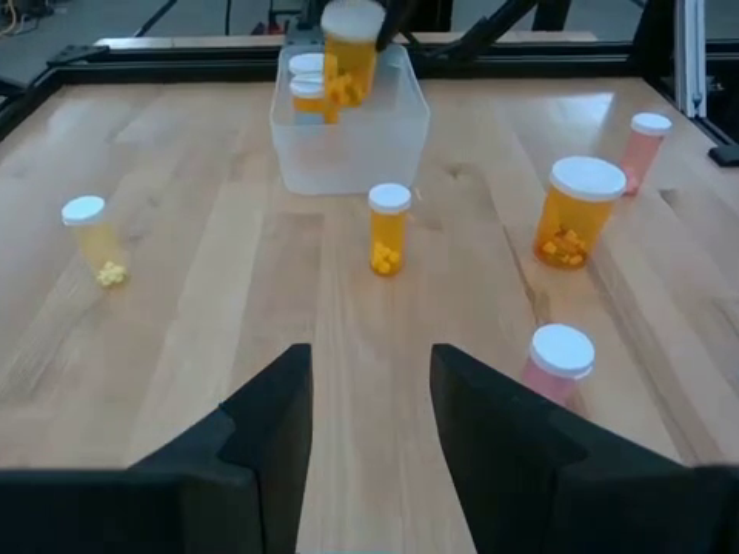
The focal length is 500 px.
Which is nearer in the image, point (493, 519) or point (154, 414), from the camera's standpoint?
point (493, 519)

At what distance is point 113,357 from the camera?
0.949ft

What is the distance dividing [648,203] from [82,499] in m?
0.465

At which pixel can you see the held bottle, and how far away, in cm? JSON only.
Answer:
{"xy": [350, 60], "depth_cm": 36.3}

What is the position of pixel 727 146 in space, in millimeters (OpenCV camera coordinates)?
(323, -118, 476)

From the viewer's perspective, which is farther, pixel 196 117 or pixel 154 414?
pixel 196 117

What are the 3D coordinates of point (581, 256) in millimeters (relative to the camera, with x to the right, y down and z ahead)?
(146, -14, 359)

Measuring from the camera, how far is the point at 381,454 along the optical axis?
0.824 ft

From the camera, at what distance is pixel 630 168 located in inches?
16.63

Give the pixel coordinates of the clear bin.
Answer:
[348,142]

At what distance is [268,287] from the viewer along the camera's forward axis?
1.113 feet

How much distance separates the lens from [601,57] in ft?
2.045

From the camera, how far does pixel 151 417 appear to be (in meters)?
0.261

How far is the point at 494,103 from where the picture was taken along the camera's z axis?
1.839ft

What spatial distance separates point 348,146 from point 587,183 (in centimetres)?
17.4

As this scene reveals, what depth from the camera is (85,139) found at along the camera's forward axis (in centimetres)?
49.2

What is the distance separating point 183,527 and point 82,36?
4.145m

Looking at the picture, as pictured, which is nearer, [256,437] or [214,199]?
[256,437]

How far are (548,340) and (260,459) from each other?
19.5 centimetres
